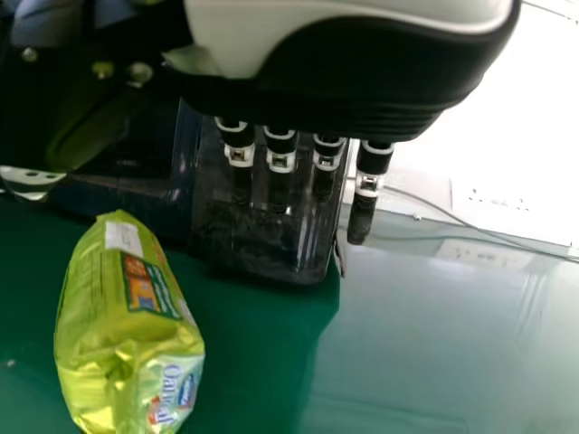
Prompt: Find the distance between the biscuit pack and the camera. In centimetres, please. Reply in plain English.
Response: The distance between the lens and the biscuit pack is 9.4cm.

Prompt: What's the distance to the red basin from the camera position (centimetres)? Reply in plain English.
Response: I'd need a view that shows the red basin, and this one doesn't.

